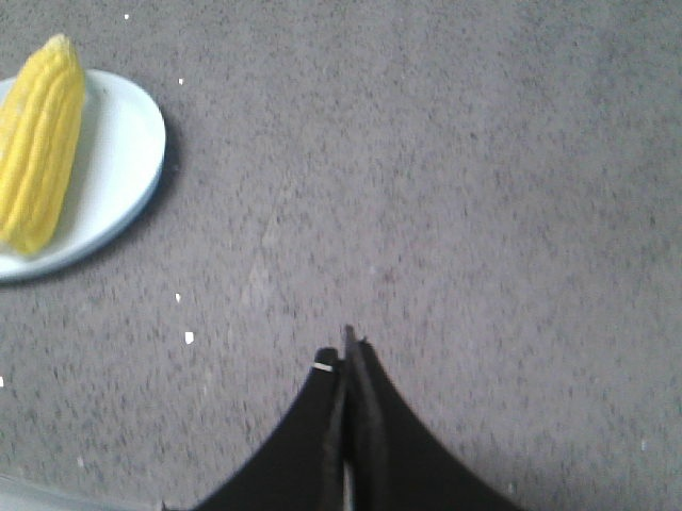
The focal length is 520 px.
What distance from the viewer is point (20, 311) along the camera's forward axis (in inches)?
12.29

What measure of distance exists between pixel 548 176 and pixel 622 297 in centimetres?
9.4

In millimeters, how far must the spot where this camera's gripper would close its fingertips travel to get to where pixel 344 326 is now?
181

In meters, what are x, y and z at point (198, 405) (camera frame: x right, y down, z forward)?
(-0.073, 0.085, 0.277)

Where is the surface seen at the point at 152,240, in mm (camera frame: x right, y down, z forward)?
(-118, -2, 337)

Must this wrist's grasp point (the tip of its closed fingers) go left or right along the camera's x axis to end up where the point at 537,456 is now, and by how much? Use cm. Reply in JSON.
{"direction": "right", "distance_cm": 9.4}

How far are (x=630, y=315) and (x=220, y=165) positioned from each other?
0.274 m

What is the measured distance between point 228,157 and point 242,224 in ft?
0.202

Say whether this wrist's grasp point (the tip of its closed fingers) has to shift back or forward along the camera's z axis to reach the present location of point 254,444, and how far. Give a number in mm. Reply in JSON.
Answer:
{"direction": "forward", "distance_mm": 148}

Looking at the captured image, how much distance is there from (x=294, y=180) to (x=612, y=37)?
0.951 feet

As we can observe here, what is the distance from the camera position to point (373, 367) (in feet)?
0.332

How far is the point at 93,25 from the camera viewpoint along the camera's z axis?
46.8 cm

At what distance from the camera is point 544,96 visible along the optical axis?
395 millimetres

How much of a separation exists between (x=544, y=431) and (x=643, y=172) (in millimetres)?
194

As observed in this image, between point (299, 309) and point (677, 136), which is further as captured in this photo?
point (677, 136)

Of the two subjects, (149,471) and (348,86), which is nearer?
(149,471)

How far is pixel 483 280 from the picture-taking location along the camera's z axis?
31.1cm

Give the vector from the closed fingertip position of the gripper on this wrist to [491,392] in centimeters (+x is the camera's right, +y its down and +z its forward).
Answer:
(7.7, 4.6, 15.8)

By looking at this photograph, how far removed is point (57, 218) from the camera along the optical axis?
0.329 meters

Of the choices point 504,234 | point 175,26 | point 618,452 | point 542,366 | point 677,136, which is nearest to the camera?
point 618,452

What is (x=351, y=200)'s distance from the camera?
1.143ft

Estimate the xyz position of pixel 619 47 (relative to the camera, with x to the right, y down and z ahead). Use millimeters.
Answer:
(225, -157, 423)

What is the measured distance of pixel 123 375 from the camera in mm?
288

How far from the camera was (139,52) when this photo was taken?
0.444 metres

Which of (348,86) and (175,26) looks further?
(175,26)

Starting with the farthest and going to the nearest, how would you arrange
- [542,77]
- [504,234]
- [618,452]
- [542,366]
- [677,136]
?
1. [542,77]
2. [677,136]
3. [504,234]
4. [542,366]
5. [618,452]

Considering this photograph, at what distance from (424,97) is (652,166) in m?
0.163
